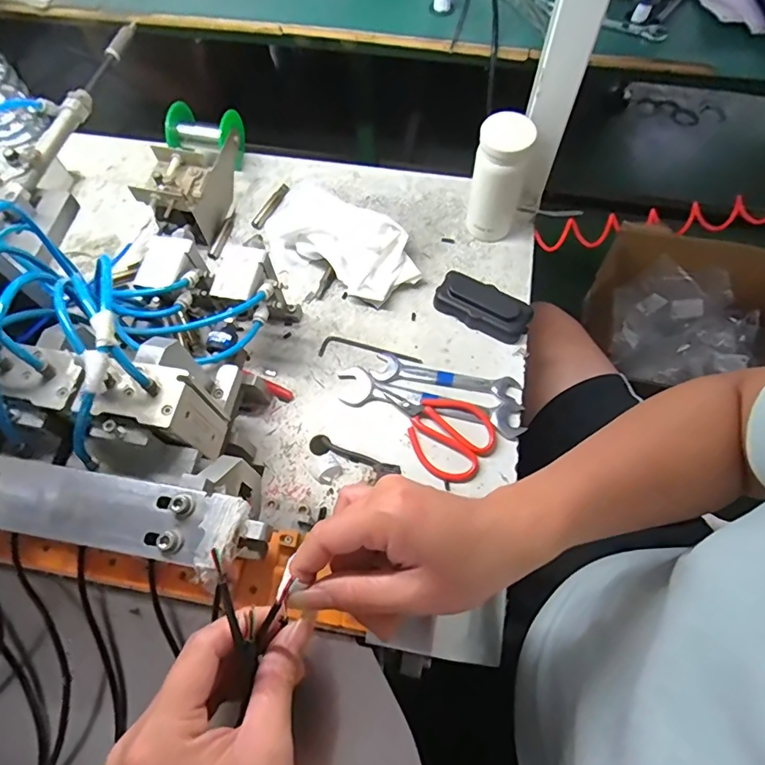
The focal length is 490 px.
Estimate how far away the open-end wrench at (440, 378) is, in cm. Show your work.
Edge pixels: (386, 368), (521, 387)
Physical size across the view ≈ 14.7 cm
Apparent size = √((521 - 386)² + (387 - 368)²) = 136 px
Distance = focal length × physical size / apparent size = 490 × 14.7 / 136 = 53.0 cm
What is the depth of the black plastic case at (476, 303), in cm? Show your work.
Edge pixels: (436, 288), (527, 328)
Physical size across the view ≈ 11.2 cm
Apparent size = √((527 - 436)² + (328 - 288)²) = 99 px
Distance = focal length × physical size / apparent size = 490 × 11.2 / 99 = 55.4 cm
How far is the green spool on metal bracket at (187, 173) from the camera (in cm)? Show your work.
Edge pixels: (229, 108), (171, 223)
Physical size across the view ≈ 15.8 cm
Apparent size = √((229 - 171)² + (223 - 108)²) = 129 px
Distance = focal length × physical size / apparent size = 490 × 15.8 / 129 = 60.0 cm
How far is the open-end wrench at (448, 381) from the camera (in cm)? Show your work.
Edge pixels: (358, 369), (521, 404)
Physical size across the view ≈ 17.6 cm
Apparent size = √((521 - 358)² + (404 - 369)²) = 167 px
Distance = focal length × physical size / apparent size = 490 × 17.6 / 167 = 51.6 cm
